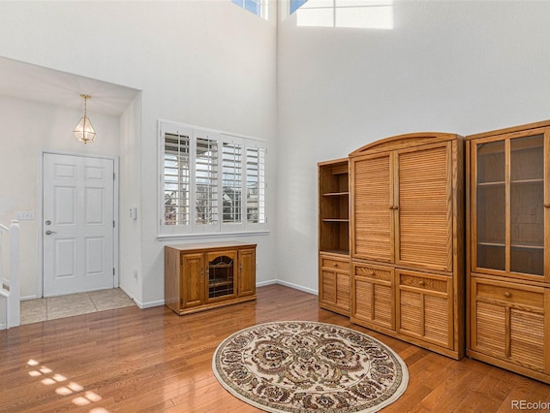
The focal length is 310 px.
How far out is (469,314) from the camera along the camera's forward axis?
2.71 metres

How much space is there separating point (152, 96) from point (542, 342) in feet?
15.4

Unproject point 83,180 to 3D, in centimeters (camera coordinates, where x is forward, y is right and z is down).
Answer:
(468, -298, -40)

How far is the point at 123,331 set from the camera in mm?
3225

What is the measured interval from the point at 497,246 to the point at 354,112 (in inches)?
94.7

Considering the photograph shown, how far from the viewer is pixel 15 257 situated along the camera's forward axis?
10.7 feet

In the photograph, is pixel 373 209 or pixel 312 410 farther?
pixel 373 209

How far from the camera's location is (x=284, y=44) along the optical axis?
5.36 meters

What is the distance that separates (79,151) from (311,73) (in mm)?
3792

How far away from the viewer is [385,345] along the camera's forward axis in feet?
9.61

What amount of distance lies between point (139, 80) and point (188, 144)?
101 centimetres

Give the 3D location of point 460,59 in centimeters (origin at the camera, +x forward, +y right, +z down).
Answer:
(320, 188, -149)

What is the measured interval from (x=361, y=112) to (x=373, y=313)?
253cm

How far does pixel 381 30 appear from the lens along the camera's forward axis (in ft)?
12.8

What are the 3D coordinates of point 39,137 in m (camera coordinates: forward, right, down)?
(4.31, -3.40, -1.00)

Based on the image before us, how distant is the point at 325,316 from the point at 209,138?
9.70 ft

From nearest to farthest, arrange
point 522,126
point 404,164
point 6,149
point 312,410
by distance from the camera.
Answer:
point 312,410 < point 522,126 < point 404,164 < point 6,149

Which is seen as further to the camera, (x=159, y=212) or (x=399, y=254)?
(x=159, y=212)

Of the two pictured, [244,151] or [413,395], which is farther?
[244,151]

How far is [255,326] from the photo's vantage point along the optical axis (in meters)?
3.37

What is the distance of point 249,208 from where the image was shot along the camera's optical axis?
5.07 meters

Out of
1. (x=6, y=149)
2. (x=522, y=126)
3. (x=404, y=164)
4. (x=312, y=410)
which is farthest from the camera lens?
(x=6, y=149)

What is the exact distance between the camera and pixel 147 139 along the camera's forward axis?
402 centimetres
